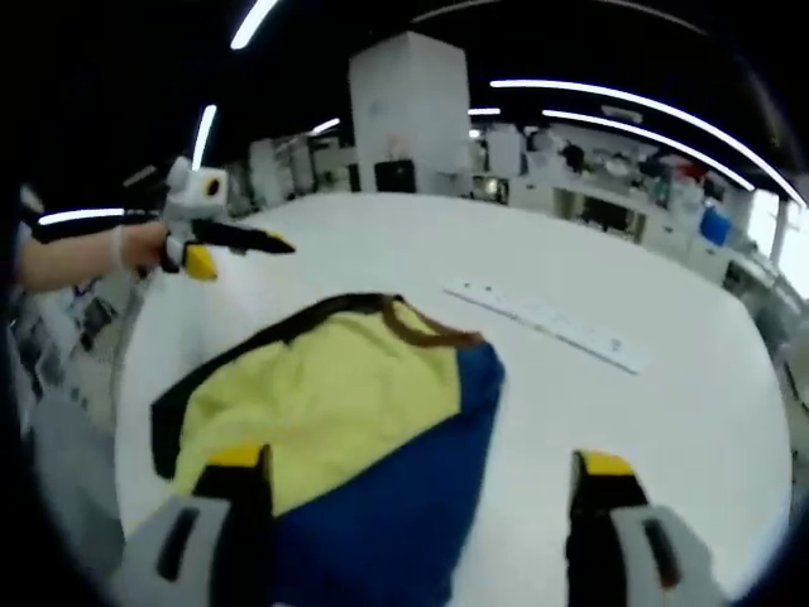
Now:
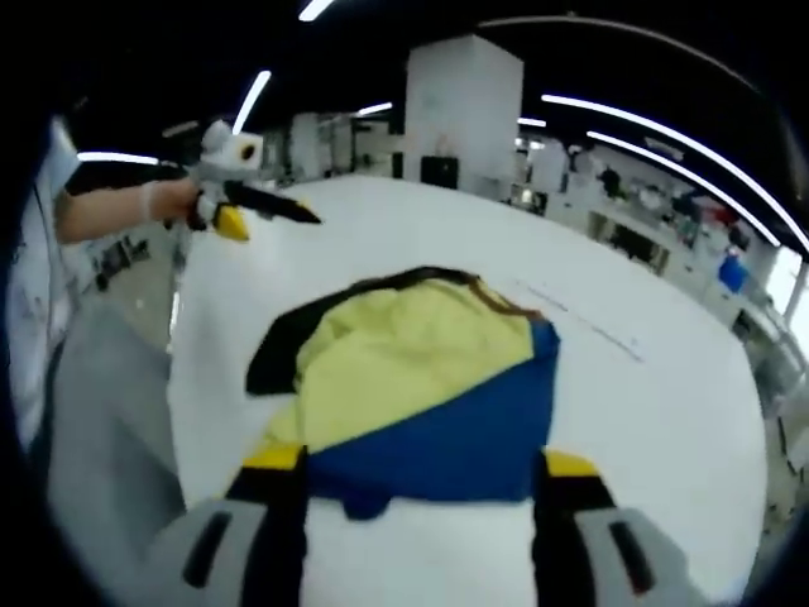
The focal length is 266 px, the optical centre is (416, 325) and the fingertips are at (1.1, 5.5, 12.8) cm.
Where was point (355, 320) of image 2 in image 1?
[230, 393]
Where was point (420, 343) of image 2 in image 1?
[315, 408]
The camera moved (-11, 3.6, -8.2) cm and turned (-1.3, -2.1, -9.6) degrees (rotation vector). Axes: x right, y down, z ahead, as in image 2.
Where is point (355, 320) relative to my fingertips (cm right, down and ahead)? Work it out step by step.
In image 1: (230, 393)
Lens distortion: too large to triangulate
Depth by eye ≈ 29.0 cm
Right of the camera = (x − centre x) × depth ÷ focal length = (355 − 416) × 29.0 ÷ 266 = -6.7 cm
Down from the camera = (y − centre y) × depth ÷ focal length = (320 − 325) × 29.0 ÷ 266 = -0.5 cm
Offset = (right, down, depth) − fingertips = (-6.7, -0.5, 29.0) − (1.1, 5.5, 12.8) = (-7.8, -6.0, 16.2) cm
Would the fingertips close on that exact spot? no
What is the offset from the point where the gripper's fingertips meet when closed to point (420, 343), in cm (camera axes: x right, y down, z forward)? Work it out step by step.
In image 1: (315, 408)
Lens distortion: too large to triangulate
Depth by eye ≈ 31.0 cm
Right of the camera = (x − centre x) × depth ÷ focal length = (420 − 416) × 31.0 ÷ 266 = 0.5 cm
Down from the camera = (y − centre y) × depth ÷ focal length = (343 − 325) × 31.0 ÷ 266 = 2.1 cm
Offset = (right, down, depth) − fingertips = (0.5, 2.1, 31.0) − (1.1, 5.5, 12.8) = (-0.6, -3.4, 18.2) cm
Would the fingertips close on that exact spot? no
